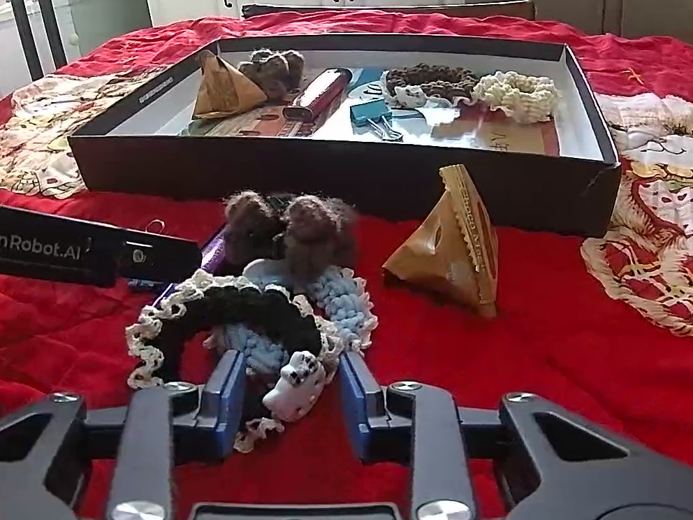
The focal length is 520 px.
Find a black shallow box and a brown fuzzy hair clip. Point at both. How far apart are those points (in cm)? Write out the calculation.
Black shallow box: pixel (135, 148), depth ~ 29.6 cm
Brown fuzzy hair clip: pixel (306, 230), depth ~ 20.5 cm
Offset across the image ~ 11.0 cm
Depth offset = 29.6 - 20.5 = 9.1 cm
Total distance = sqrt(offset across the image**2 + depth offset**2) = sqrt(11.0**2 + 9.1**2) = 14.3 cm
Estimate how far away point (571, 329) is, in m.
0.183
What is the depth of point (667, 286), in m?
0.188
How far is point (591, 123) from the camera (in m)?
0.270
